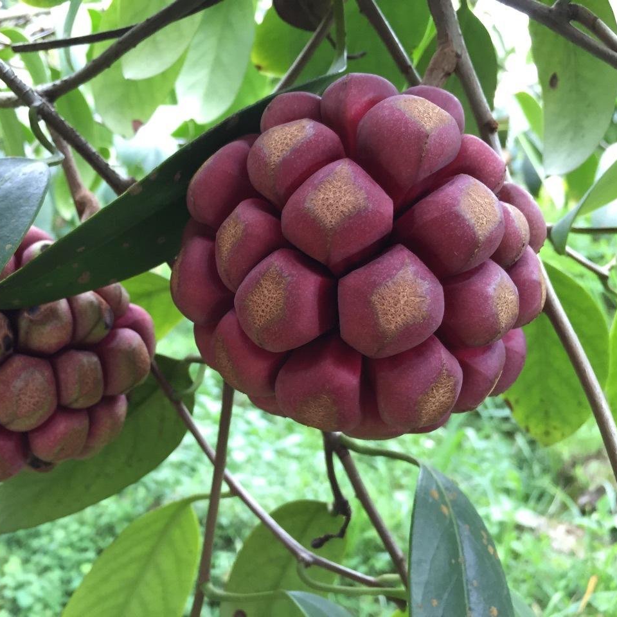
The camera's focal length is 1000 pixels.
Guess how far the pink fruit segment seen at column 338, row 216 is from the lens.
The camera sees the pink fruit segment seen at column 338, row 216 at a depth of 180mm.
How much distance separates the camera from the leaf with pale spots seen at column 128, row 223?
The camera's distance to the leaf with pale spots seen at column 128, row 223 comes out to 214mm.
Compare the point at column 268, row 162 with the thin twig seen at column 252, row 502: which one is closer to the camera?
The point at column 268, row 162 and the thin twig seen at column 252, row 502 differ in depth, and the closer of them is the point at column 268, row 162.
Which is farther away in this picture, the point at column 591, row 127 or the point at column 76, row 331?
Of the point at column 591, row 127 and the point at column 76, row 331, the more distant from the viewpoint is the point at column 591, row 127.
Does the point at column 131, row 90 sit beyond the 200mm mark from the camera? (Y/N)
Y.
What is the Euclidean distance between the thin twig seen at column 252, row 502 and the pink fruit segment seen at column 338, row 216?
The distance of the thin twig seen at column 252, row 502 from the pink fruit segment seen at column 338, row 216 is about 142mm.
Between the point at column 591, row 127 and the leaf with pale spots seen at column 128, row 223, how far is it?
Measured point to point, the leaf with pale spots seen at column 128, row 223 and the point at column 591, row 127 are 162mm apart.
